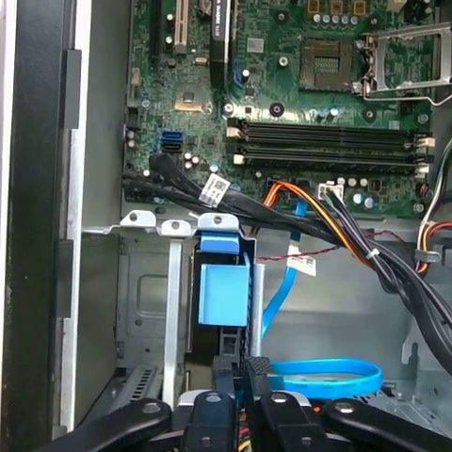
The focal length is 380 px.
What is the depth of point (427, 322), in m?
0.209
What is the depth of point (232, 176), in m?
0.298
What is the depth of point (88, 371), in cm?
23.2
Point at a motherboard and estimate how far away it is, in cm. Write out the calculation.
Position in the image: (246, 87)
Edges: (127, 102), (430, 109)
Size in the image = √((430 - 127)² + (109 - 102)²) = 303 px
Physical size ≈ 24.3 cm
Distance = focal length · physical size / size in the image = 380 · 24.3 / 303 = 30.5 cm
